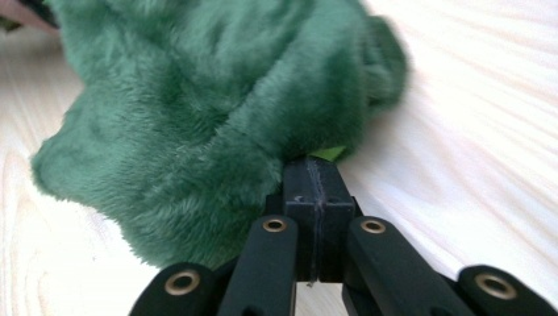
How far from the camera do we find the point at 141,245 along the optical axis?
9.2 cm

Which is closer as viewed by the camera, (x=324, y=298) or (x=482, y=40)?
(x=324, y=298)

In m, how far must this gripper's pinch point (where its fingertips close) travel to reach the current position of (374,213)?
0.04

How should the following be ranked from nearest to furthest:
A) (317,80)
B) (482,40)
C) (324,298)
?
(317,80)
(324,298)
(482,40)

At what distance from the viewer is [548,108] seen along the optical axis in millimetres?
140

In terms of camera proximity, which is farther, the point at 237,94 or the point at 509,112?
the point at 509,112

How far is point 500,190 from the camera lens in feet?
0.41

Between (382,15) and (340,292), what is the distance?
0.18 m

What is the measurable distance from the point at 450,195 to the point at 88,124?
149 mm

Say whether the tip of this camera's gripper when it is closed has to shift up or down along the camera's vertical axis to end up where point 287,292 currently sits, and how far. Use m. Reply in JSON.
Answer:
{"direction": "down", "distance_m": 0.017}

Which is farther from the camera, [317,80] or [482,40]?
[482,40]

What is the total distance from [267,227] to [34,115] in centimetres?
22.0

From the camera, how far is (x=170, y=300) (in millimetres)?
52

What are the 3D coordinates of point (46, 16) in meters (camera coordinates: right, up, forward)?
(-0.118, 0.072, 0.145)

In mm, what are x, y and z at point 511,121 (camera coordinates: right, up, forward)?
(115, 18, 140)

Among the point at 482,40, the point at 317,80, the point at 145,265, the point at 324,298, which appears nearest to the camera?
the point at 317,80

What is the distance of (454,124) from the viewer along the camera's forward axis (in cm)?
14.5

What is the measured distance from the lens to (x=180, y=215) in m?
0.09

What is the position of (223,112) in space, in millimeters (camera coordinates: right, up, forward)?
(-23, 19, 119)

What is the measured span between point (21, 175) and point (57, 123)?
1.57 inches

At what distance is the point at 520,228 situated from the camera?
0.12m

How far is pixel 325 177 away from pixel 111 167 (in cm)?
6.8

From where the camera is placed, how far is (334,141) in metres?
0.11

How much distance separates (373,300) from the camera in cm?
6.3

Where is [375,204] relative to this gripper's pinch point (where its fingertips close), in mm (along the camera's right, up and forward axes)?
(36, -15, 19)

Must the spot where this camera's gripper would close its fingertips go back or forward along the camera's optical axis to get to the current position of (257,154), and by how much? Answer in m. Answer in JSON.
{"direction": "back", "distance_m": 0.019}
